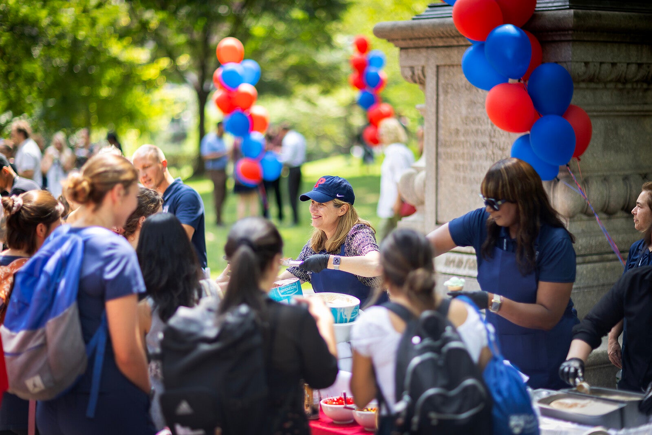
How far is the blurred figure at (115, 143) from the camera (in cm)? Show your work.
Edge pixels: (112, 131), (120, 152)
Actual size ≈ 36.2 cm
Apparent size = √((120 - 112)² + (152 - 131)²) = 22 px
Focal length ≈ 710 px
Distance = focal length · actual size / apparent size = 710 · 36.2 / 22 = 1168.3 cm
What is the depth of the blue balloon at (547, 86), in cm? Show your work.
Edge pixels: (549, 62), (549, 114)
Actual size ≈ 32.9 cm
Apparent size = 114 - 62 = 52 px
Distance = focal length · actual size / apparent size = 710 · 32.9 / 52 = 449.2 cm
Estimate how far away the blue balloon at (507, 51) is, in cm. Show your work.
Edge pixels: (509, 23), (509, 78)
Actual size ≈ 33.8 cm
Apparent size = 78 - 23 = 55 px
Distance = focal length · actual size / apparent size = 710 · 33.8 / 55 = 436.3 cm
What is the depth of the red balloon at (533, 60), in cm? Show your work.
Edge pixels: (528, 31), (526, 81)
Actual size ≈ 33.6 cm
Apparent size = √((528 - 526)² + (81 - 31)²) = 50 px
Distance = focal length · actual size / apparent size = 710 · 33.6 / 50 = 477.1 cm
